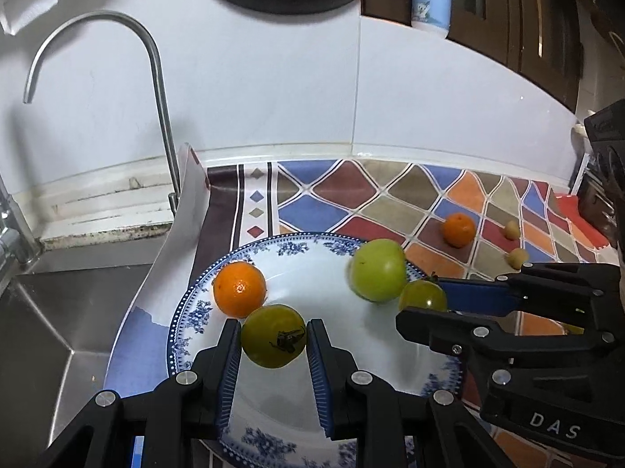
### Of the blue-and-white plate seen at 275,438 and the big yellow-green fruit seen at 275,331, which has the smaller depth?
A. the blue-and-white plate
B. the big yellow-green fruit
B

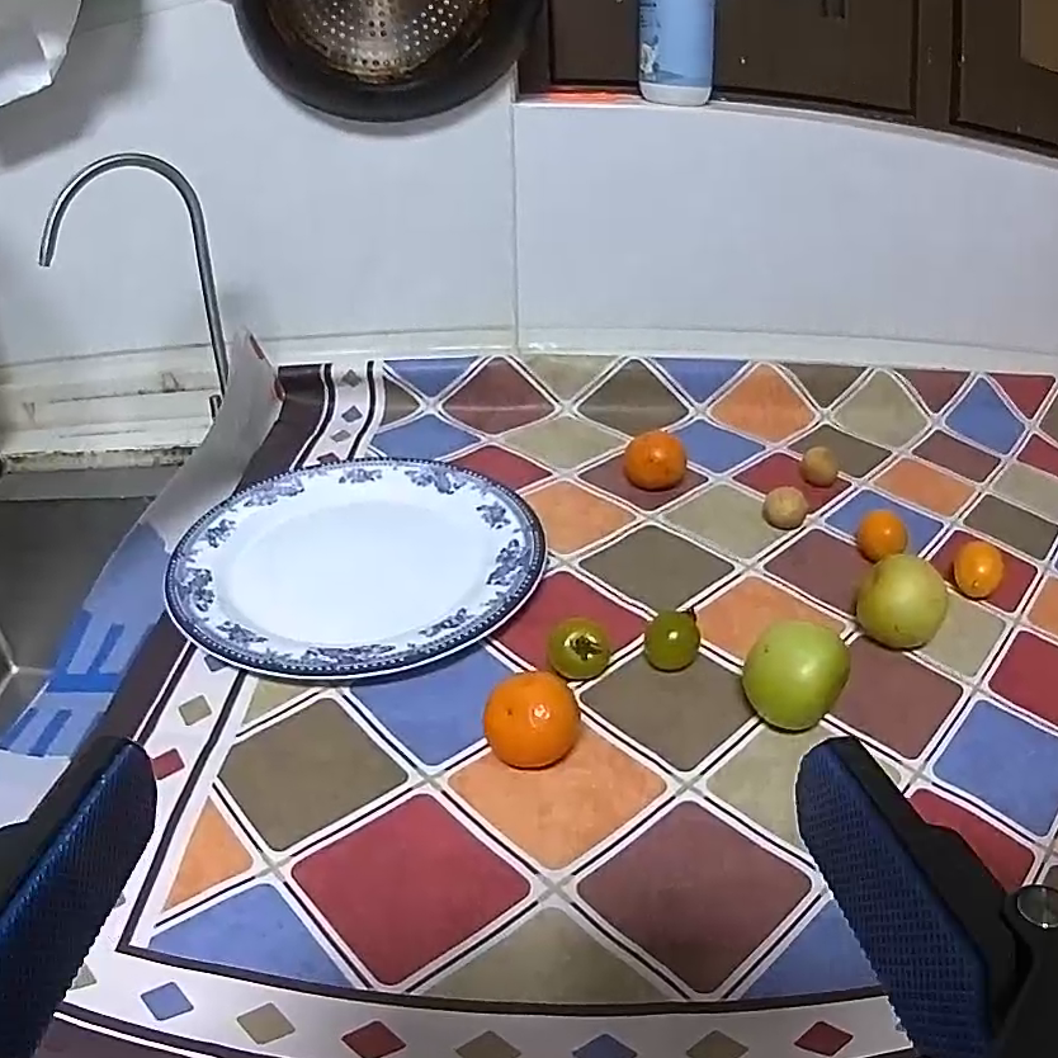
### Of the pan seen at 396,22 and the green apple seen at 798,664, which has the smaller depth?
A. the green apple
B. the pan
A

